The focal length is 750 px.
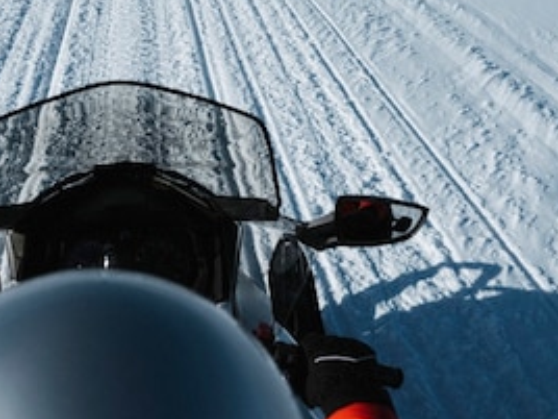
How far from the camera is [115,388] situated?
0.91 meters

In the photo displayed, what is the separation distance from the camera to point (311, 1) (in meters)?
7.25

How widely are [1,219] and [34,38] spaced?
172 inches

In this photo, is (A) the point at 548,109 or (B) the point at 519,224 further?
(A) the point at 548,109

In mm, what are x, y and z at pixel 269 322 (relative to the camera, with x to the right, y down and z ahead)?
(-32, 298, 2078)

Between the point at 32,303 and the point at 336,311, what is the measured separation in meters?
2.29

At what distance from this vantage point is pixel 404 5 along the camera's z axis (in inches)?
282

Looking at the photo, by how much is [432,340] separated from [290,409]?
2146 millimetres

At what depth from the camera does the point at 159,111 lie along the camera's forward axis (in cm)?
213

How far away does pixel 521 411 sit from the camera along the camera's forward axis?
9.41 ft

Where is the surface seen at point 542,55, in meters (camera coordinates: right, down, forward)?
(2.05, -1.23, 6.08)

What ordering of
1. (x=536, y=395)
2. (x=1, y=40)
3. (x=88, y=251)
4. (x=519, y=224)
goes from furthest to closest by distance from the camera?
(x=1, y=40), (x=519, y=224), (x=536, y=395), (x=88, y=251)

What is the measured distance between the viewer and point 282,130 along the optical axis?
4.63 metres

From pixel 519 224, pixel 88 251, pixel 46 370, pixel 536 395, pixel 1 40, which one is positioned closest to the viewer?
pixel 46 370

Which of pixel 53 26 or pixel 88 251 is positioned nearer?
pixel 88 251

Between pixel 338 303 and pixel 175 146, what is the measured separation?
4.55ft

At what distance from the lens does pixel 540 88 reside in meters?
5.47

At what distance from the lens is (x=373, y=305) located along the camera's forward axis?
10.8 ft

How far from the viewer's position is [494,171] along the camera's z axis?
4425 millimetres

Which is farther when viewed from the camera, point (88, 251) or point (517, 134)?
point (517, 134)

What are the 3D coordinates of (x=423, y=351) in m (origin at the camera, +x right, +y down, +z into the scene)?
(0.55, 0.54, 3.08)

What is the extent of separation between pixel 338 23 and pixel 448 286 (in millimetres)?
3711

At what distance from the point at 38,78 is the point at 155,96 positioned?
335 cm
